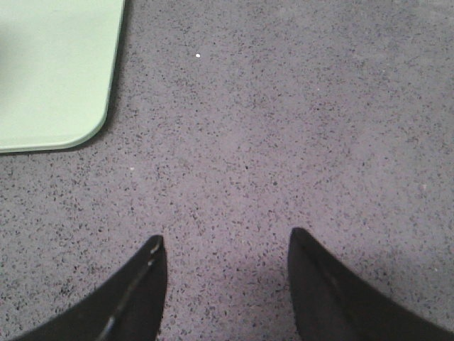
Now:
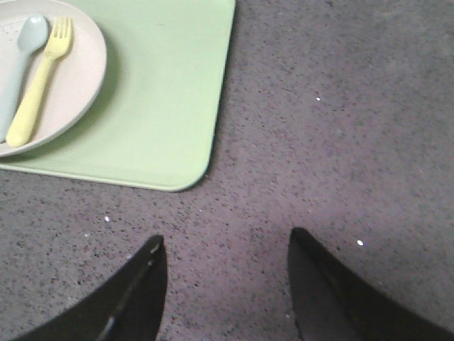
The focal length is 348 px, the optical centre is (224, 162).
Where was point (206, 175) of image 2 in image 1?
[106, 129]
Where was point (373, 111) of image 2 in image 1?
[269, 49]
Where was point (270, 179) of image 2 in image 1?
[174, 122]
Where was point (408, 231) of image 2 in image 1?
[314, 142]
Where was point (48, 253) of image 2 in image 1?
out of view
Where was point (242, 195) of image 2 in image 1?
[146, 141]
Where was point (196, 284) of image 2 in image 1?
[100, 231]
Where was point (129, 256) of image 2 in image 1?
[23, 218]
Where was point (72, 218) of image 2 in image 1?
out of view
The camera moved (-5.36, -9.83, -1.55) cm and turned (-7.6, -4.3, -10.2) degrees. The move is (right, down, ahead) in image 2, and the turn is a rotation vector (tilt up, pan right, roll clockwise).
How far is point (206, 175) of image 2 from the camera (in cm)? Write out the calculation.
Same point in image 1: (106, 129)
Lens distortion: small
With the camera's turn undone = (106, 129) rotated by (7.6, 4.3, 10.2) degrees = (144, 65)
Parallax in y = 65 - 175 = -110 px
Pixels from centre = 65 - 162 = -97 px
Depth = (focal length × move down - pixels from centre × move ahead) / parallax = (348 × (-9.83) - (-97) × (-1.55)) / (-110) = (-3420.84 - 150.35) / (-110) = -3571.19 / (-110) = 32.5 cm
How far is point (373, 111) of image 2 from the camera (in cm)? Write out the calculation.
Same point in image 1: (269, 49)
Lens distortion: small
With the camera's turn undone = (269, 49) rotated by (7.6, 4.3, 10.2) degrees = (324, 6)
Parallax in y = 6 - 111 = -105 px
Pixels from centre = 6 - 162 = -156 px
Depth = (focal length × move down - pixels from centre × move ahead) / parallax = (348 × (-9.83) - (-156) × (-1.55)) / (-105) = (-3420.84 - 241.8) / (-105) = -3662.64 / (-105) = 34.9 cm
